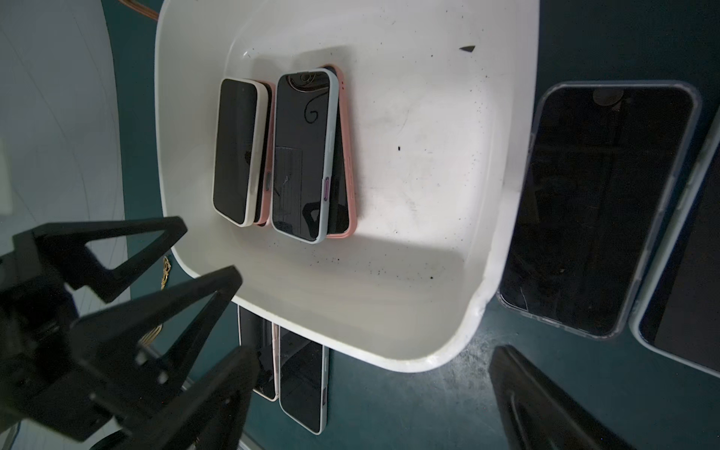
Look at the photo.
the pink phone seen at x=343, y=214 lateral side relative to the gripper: Left
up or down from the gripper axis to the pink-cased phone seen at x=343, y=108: Up
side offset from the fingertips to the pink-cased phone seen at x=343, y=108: Left 0.9 inches
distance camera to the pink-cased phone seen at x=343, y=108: 9.0 inches
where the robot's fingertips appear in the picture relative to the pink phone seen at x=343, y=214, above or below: Below
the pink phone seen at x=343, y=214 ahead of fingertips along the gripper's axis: 6.0 inches
